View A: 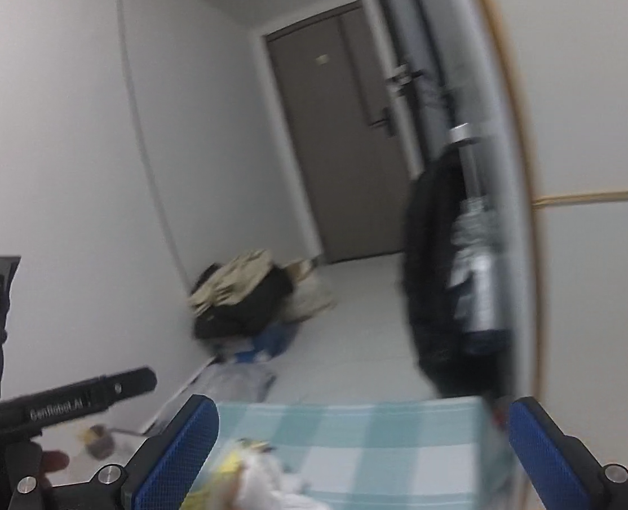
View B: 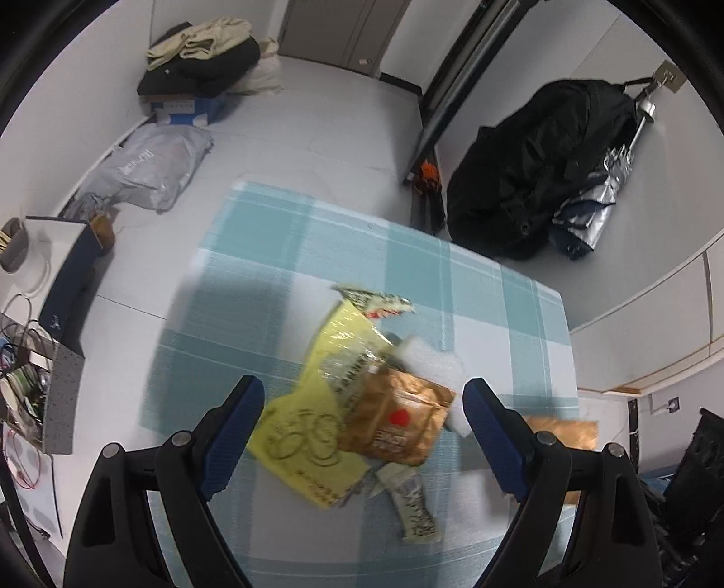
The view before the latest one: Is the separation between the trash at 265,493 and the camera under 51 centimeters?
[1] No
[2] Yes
2

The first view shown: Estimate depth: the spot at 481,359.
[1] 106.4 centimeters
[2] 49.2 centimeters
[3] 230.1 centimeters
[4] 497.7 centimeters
2

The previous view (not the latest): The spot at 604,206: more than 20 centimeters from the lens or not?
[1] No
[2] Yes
2

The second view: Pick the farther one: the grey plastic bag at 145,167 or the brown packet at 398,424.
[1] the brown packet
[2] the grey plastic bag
2

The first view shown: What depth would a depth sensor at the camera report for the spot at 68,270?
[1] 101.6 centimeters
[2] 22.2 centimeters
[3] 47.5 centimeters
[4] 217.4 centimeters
1

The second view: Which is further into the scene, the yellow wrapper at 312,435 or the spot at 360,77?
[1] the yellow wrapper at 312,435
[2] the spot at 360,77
2

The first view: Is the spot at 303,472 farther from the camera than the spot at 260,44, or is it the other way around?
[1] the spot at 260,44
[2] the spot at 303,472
1

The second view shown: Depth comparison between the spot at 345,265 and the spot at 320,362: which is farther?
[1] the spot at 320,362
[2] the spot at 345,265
2

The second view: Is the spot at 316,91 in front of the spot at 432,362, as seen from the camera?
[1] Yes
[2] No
2

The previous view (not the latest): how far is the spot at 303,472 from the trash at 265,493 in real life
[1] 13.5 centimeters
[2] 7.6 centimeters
2

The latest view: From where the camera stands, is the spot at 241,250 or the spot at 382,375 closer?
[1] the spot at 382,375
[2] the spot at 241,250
1

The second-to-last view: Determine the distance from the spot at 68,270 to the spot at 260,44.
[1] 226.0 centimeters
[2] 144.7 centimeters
1

